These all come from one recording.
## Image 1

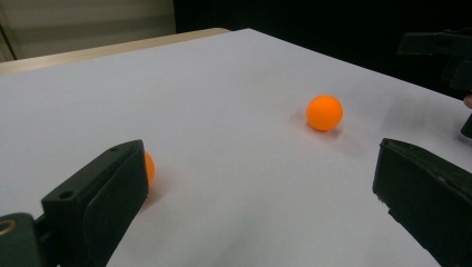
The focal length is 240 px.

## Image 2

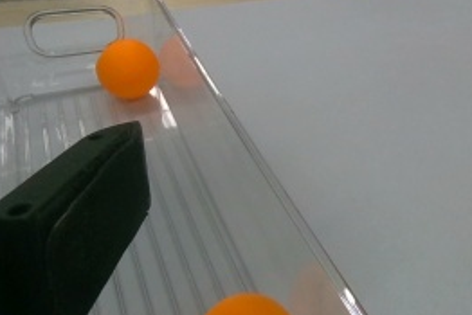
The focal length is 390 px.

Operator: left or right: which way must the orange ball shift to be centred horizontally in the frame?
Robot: right
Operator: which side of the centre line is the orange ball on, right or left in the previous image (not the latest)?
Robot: right
